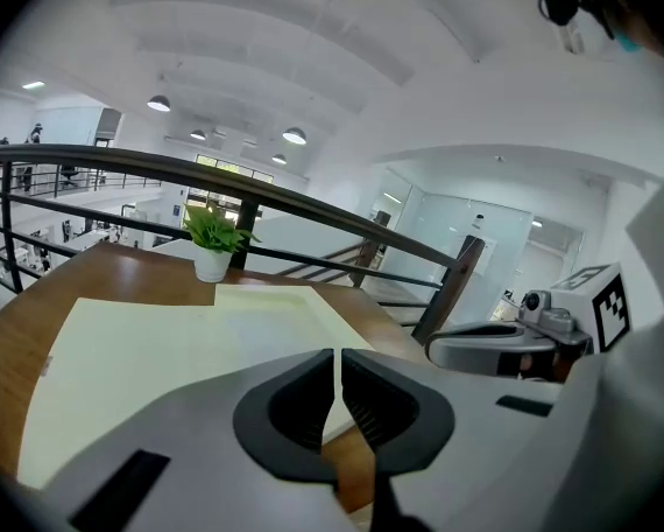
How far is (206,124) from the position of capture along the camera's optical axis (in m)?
3.876

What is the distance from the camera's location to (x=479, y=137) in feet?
3.872

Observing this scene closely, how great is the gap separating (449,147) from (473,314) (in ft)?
9.026

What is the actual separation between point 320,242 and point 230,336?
2058mm

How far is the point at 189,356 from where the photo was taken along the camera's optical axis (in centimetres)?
21.2

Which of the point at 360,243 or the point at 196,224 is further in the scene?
the point at 360,243

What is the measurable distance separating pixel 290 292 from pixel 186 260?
34.9 centimetres

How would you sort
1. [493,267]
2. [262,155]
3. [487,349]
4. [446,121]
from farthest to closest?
1. [262,155]
2. [493,267]
3. [446,121]
4. [487,349]

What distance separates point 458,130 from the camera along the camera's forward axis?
54.56 inches

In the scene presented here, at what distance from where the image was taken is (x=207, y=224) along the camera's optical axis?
0.354 m

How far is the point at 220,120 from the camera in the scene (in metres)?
3.928

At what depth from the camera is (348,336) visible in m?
0.324

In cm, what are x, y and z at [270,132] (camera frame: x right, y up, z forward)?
(-196.2, 424.1, 466.0)

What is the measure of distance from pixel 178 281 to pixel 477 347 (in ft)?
1.784

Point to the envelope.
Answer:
(162, 337)

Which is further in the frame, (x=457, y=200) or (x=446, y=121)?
(x=457, y=200)

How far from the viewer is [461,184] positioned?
2.980 meters

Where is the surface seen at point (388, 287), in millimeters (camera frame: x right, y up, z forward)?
(1298, -498, 3915)
